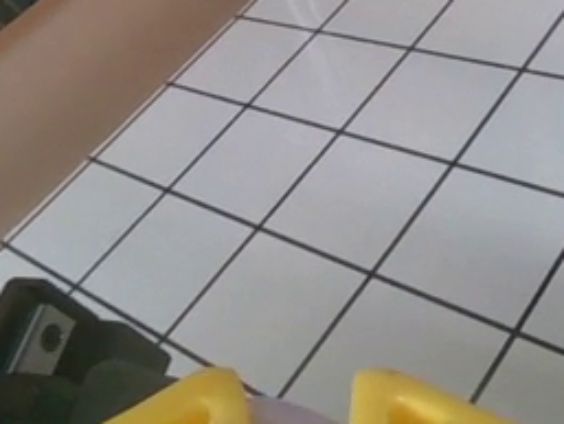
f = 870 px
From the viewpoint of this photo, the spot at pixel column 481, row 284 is 20.3 inches away.
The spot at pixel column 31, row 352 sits 7.4 inches from the camera.
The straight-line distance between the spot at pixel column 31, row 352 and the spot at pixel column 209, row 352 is 14.5 inches.
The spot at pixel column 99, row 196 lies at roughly 27.6 inches from the camera.
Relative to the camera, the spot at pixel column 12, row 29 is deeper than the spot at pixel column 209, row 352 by 6.9 inches.
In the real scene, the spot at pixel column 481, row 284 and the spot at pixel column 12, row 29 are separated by 17.9 inches, point to point.
